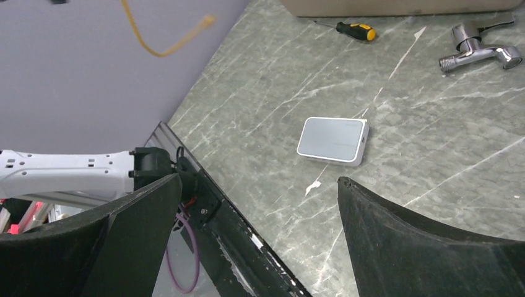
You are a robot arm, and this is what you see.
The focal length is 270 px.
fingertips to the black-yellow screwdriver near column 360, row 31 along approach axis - 37 cm
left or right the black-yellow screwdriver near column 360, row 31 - right
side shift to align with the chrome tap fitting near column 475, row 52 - right: 27 cm
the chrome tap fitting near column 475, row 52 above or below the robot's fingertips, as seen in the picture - above
